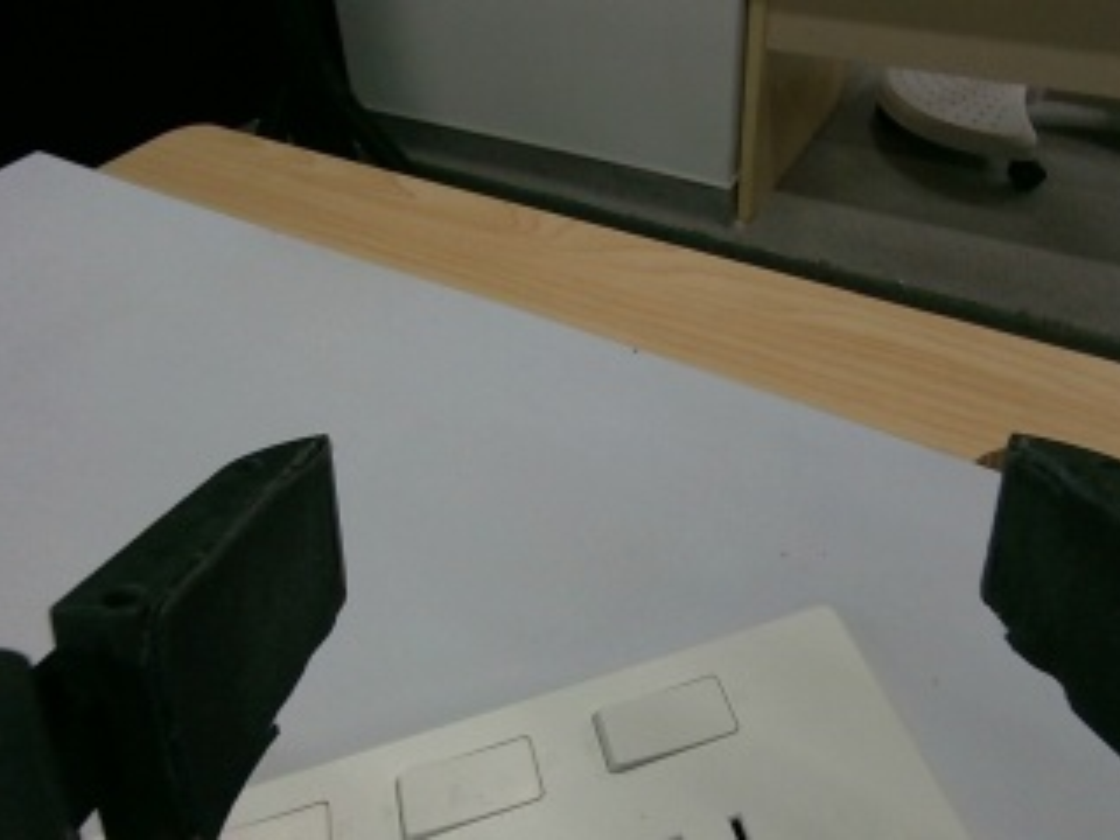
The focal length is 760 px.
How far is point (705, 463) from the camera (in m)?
0.25
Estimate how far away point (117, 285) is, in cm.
34.5
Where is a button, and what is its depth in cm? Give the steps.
Location: (666, 722)
Edges: (603, 743), (726, 702)
Size in the image = √((726 − 603)² + (743 − 702)²) = 130 px
Real size ≈ 2.8 cm
Depth = focal length × real size ÷ size in the image = 760 × 2.8 ÷ 130 = 16.4 cm
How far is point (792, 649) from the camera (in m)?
0.17
